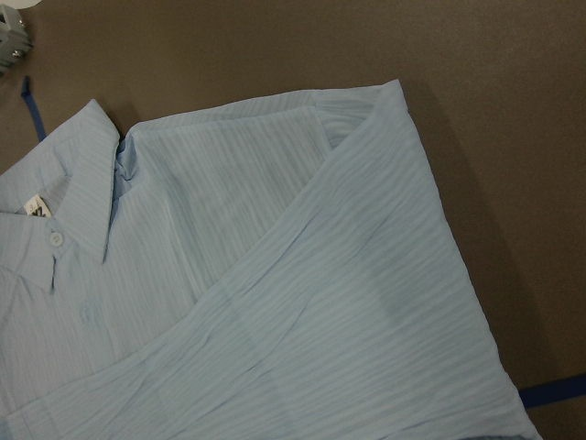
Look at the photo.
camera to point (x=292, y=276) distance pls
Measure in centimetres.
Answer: 26.9
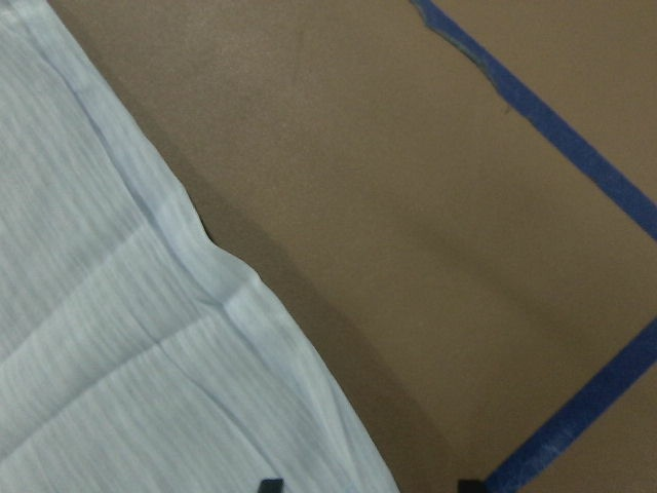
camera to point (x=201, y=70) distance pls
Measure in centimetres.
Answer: 19.5
